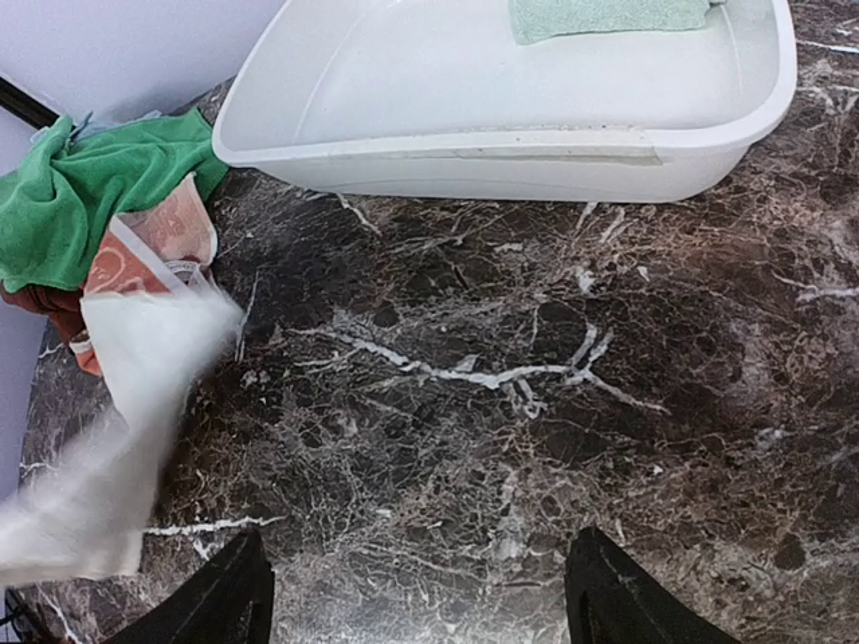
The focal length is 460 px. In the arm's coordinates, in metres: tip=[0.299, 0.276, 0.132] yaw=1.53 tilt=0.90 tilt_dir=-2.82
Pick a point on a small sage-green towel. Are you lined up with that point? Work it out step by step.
Small sage-green towel: pixel (538, 19)
Spot straight below the gripper: (528, 521)
Gap right in the image ≈ 0.052 m
Gap up in the image ≈ 0.302 m
Image right, in the arm's axes = (cos(yaw), sin(yaw)) = (cos(1.53), sin(1.53)) = (0.041, 0.999)
Image up, in the arm's axes = (-sin(yaw), cos(yaw)) = (-0.999, 0.041)
Move = gap right · image right + gap up · image up = 0.052 · (0.041, 0.999) + 0.302 · (-0.999, 0.041) = (-0.300, 0.064) m
Target = tip + move = (0.299, 0.276) + (-0.300, 0.064) = (-0.001, 0.340) m
Length of the move = √((-0.300)² + 0.064²) = 0.307 m
Lined up (within 0.02 m)? 0.307 ≥ 0.02, so no
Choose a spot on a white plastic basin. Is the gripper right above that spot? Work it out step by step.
White plastic basin: pixel (363, 97)
Spot straight below the gripper: (528, 521)
Gap right in the image ≈ -0.098 m
Gap up in the image ≈ 0.308 m
Image right, in the arm's axes = (cos(yaw), sin(yaw)) = (cos(1.53), sin(1.53)) = (0.041, 0.999)
Image up, in the arm's axes = (-sin(yaw), cos(yaw)) = (-0.999, 0.041)
Move = gap right · image right + gap up · image up = -0.098 · (0.041, 0.999) + 0.308 · (-0.999, 0.041) = (-0.312, -0.085) m
Target = tip + move = (0.299, 0.276) + (-0.312, -0.085) = (-0.013, 0.191) m
Length of the move = √((-0.312)² + (-0.085)²) = 0.323 m
Lined up (within 0.02 m)? 0.323 ≥ 0.02, so no
